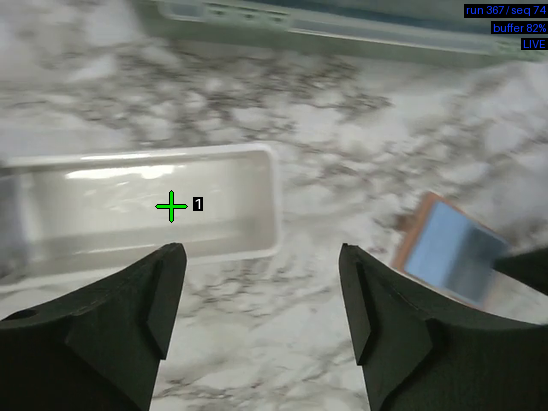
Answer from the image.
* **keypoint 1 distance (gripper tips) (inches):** 7.8
